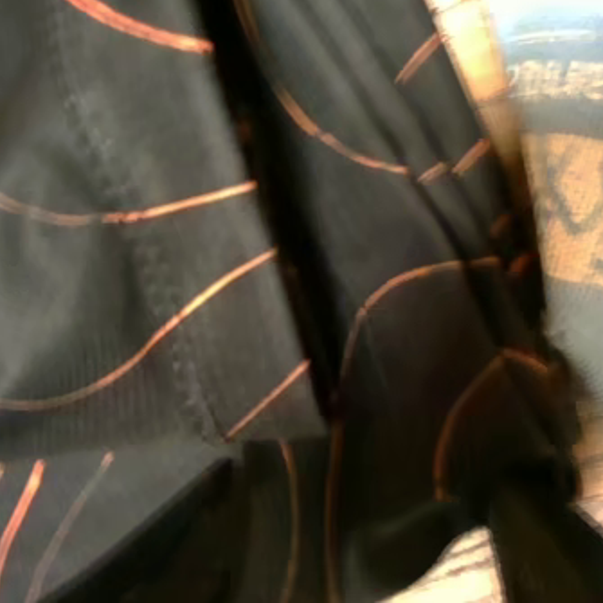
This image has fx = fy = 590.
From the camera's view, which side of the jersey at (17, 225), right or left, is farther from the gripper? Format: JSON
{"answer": "left"}

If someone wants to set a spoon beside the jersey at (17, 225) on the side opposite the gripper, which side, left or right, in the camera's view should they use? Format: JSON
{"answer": "left"}

